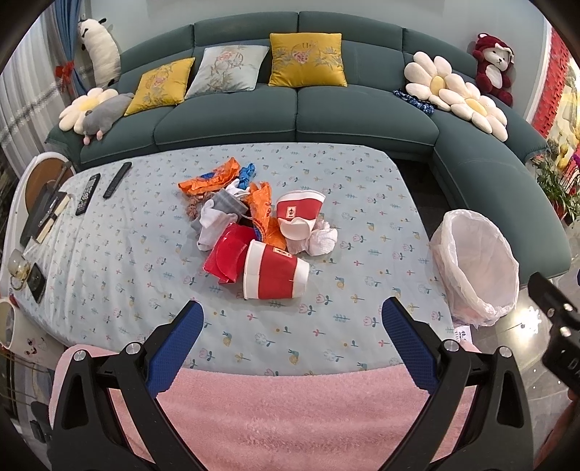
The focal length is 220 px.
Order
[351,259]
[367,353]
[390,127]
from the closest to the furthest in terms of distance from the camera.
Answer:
1. [367,353]
2. [351,259]
3. [390,127]

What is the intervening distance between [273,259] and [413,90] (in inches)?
55.35

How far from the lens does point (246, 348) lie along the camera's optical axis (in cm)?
27.8

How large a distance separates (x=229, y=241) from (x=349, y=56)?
138.2cm

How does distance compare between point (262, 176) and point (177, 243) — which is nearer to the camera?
point (177, 243)

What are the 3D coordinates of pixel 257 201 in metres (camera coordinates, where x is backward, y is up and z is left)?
(-0.301, 0.046, 0.045)

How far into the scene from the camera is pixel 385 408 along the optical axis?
188mm

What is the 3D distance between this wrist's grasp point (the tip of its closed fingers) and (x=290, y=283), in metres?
0.171

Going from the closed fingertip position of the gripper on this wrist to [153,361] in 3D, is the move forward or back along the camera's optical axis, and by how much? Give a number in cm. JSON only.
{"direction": "back", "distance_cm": 6.9}

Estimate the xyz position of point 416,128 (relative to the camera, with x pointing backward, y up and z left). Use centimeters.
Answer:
(-83.3, 49.9, -58.5)

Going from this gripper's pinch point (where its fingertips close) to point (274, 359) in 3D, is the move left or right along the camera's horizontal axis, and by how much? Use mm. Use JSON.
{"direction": "left", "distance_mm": 22}

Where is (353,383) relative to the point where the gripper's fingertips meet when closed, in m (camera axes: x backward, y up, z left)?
(-0.094, -0.149, -0.078)

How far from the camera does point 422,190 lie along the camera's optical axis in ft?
3.636

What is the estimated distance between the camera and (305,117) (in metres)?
0.857

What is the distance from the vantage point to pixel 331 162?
524mm

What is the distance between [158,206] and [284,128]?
64.7 centimetres

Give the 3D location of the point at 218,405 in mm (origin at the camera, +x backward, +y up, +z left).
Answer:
(-207, -212, 90)

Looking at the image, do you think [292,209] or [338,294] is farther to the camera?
[292,209]

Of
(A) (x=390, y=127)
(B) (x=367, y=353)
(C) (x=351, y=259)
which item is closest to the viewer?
(B) (x=367, y=353)

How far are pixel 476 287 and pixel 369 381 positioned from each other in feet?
1.442

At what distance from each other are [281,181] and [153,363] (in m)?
0.452

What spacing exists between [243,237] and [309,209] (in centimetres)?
12.2

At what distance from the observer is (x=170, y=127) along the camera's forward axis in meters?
0.873

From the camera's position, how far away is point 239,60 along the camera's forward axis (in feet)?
3.047

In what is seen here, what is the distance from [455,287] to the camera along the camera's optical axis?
293 mm

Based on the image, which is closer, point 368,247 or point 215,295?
point 215,295

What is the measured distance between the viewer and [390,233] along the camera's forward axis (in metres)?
0.392
